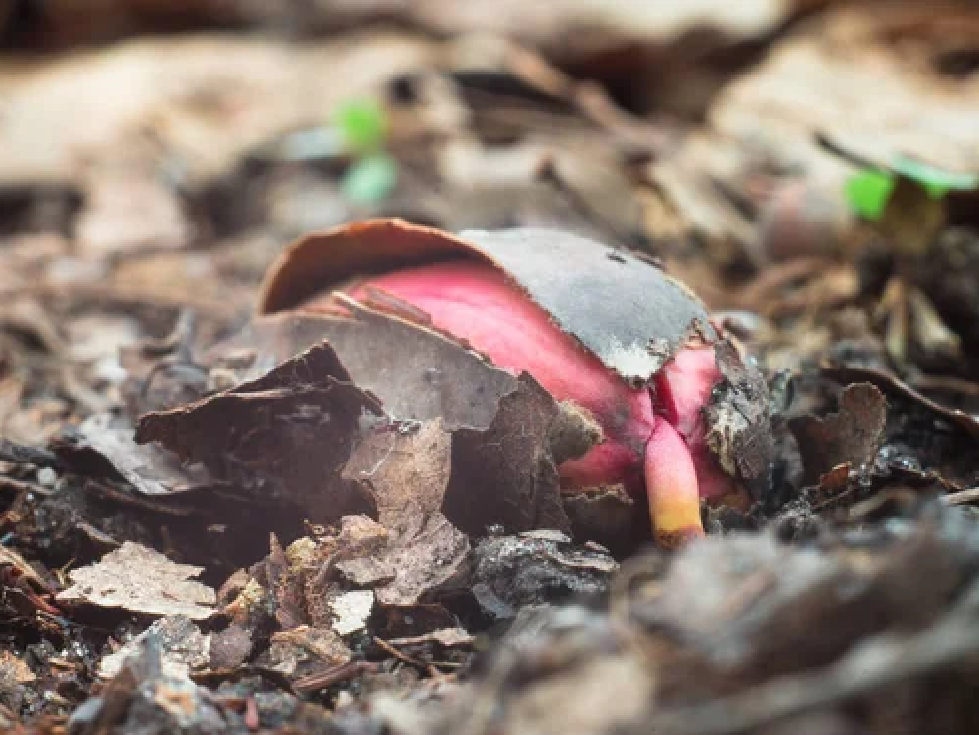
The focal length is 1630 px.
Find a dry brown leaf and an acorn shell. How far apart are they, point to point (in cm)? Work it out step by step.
Dry brown leaf: at (141, 585), depth ≈ 7.5 cm
Acorn shell: at (531, 263), depth ≈ 7.8 cm
Difference in the image plane ≈ 2.4 cm
Depth difference = 7.8 − 7.5 = 0.3 cm
Straight-line distance = √(difference in the image plane² + depth difference²) = √(2.4² + 0.3²) = 2.4 cm
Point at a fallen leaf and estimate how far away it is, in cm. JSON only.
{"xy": [277, 434], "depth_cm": 7.9}
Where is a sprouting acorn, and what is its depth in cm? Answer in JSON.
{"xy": [555, 340], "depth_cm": 7.6}
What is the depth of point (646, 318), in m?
0.076
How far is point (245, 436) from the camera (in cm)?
8.0
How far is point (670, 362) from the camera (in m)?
0.075
